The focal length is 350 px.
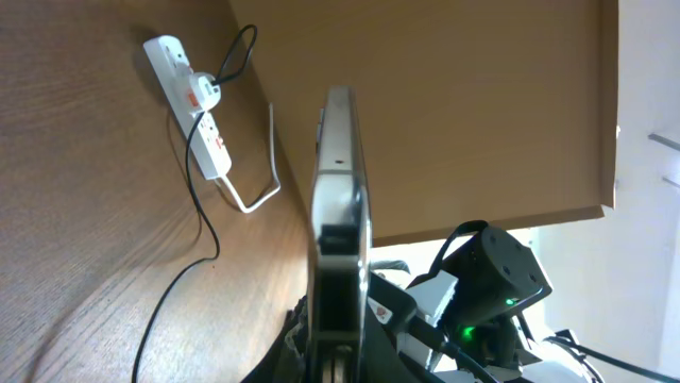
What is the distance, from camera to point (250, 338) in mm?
549

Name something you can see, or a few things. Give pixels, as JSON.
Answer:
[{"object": "thin black cable", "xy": [190, 185]}]

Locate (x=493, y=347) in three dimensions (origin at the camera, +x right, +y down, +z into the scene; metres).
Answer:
(0.127, 0.129, 0.286)

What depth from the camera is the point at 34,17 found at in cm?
31.2

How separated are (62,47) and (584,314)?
3543 mm

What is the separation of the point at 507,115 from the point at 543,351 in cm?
62.5

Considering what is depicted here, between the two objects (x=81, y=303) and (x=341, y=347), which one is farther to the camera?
(x=81, y=303)

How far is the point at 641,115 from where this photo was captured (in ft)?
7.332

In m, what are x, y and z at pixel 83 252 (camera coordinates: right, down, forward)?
(-0.230, 0.054, 0.305)

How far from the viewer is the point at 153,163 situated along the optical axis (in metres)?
0.421

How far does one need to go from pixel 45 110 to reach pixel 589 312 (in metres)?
3.539

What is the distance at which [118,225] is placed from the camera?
349mm

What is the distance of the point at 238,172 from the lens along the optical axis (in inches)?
25.05

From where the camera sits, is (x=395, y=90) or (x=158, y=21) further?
(x=395, y=90)

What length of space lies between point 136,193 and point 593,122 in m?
0.929

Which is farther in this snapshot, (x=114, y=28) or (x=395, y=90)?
(x=395, y=90)

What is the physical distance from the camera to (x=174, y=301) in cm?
40.3

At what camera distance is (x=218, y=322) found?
1.565ft
